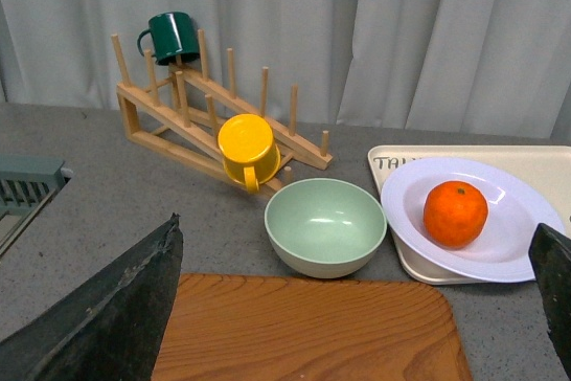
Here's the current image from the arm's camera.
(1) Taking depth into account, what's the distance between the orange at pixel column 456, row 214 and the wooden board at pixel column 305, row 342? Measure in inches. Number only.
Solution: 8.5
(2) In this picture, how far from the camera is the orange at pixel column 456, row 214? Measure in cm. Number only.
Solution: 46.7
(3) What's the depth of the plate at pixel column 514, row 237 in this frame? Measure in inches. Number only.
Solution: 20.8
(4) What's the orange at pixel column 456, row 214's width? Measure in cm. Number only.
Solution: 7.1
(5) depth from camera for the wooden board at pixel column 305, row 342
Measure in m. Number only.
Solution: 0.380
